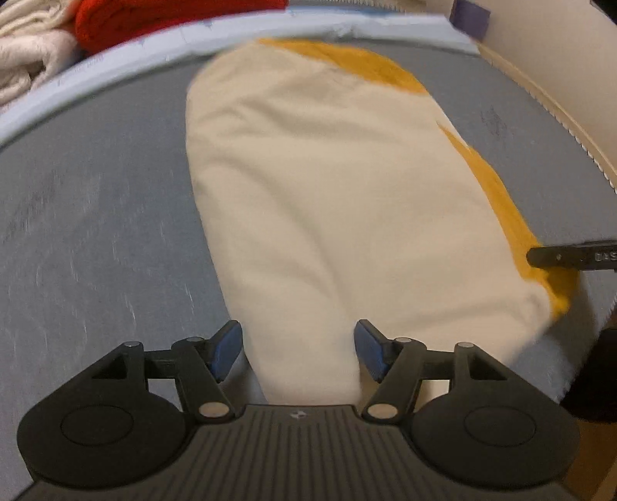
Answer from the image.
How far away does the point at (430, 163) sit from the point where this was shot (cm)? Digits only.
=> 19.9
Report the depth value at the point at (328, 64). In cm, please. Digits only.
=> 21.1
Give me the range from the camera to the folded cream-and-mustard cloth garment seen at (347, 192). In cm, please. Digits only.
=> 18.1
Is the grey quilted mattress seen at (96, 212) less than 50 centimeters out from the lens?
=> Yes.
